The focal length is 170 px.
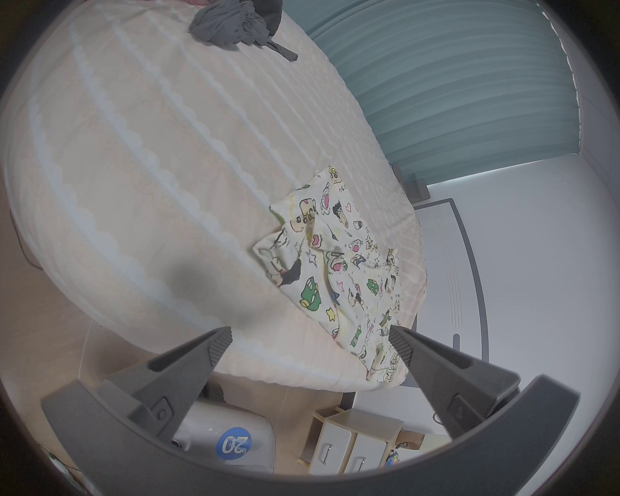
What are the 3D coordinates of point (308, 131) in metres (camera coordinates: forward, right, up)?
(0.326, -0.001, 0.258)

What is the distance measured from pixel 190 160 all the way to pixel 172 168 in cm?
2.2

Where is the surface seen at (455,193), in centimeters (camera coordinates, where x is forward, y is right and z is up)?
(124.0, 139.9, 51.8)

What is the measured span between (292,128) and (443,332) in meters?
1.19

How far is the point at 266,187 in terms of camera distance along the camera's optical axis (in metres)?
0.21

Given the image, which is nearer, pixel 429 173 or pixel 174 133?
pixel 174 133

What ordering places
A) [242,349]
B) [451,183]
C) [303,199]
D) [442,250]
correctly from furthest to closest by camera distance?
[451,183], [442,250], [303,199], [242,349]

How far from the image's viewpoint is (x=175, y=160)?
12.6 centimetres

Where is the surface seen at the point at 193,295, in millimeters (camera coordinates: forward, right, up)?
(129, -104, -43)

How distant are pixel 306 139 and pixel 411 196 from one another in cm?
156.5

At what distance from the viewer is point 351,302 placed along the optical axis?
0.934ft

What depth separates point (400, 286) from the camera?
61.0 cm

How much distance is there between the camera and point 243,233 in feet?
0.58

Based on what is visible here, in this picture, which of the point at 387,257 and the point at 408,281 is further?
the point at 408,281

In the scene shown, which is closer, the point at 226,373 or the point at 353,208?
the point at 226,373

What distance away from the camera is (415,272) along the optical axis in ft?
2.35

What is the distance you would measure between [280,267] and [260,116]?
0.24 meters

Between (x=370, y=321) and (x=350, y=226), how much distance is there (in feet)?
0.72

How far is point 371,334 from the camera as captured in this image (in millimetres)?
348

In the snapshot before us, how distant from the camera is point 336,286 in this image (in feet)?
0.79

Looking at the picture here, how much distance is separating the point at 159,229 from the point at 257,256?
0.10 meters

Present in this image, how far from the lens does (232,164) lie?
0.18m

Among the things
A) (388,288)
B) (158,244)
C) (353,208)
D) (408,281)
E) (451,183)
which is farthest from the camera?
(451,183)
